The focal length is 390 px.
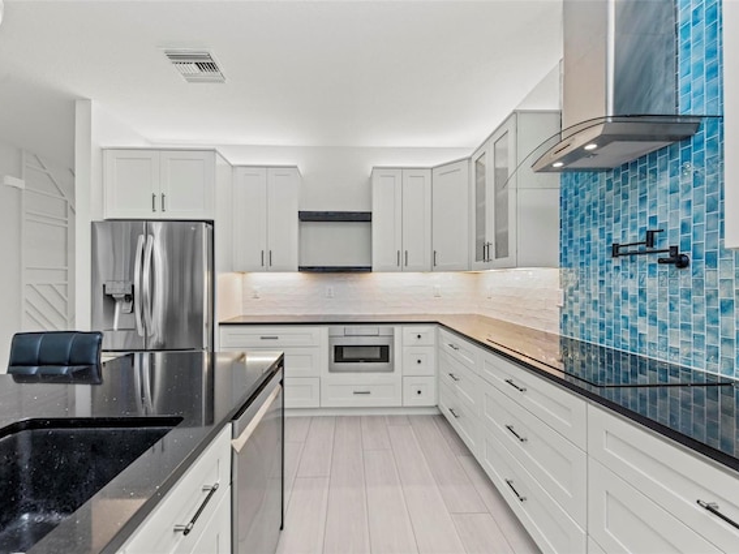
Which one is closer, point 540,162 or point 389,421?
point 540,162

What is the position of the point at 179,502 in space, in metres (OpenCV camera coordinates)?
(-0.39, 0.46, 0.79)

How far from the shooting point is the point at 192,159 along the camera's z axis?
3354 millimetres

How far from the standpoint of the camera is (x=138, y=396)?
3.87 ft

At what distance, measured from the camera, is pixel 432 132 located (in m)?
3.90

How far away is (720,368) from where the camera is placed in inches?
60.1

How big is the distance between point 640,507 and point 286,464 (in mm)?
2198

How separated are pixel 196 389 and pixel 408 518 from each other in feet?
4.89

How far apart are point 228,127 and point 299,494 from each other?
3226 mm

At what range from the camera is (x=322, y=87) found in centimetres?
296

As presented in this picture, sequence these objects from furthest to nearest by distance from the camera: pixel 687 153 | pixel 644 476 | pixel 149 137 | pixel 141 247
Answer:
pixel 149 137 > pixel 141 247 > pixel 687 153 > pixel 644 476

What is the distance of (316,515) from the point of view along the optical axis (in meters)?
2.14

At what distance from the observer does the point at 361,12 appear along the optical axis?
7.05ft

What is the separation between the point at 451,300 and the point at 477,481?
2.14 m

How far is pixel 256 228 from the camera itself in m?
3.84

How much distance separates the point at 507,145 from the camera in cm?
271

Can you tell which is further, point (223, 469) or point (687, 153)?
point (687, 153)

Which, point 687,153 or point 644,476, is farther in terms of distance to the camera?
point 687,153

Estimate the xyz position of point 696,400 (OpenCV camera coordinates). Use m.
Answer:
(1.01, 0.38, 1.22)

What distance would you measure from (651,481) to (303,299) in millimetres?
3532

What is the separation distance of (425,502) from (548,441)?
970mm

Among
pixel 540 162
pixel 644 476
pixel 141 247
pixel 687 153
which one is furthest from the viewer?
pixel 141 247

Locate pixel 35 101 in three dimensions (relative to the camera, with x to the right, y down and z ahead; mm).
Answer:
(-2781, -1465, 3152)
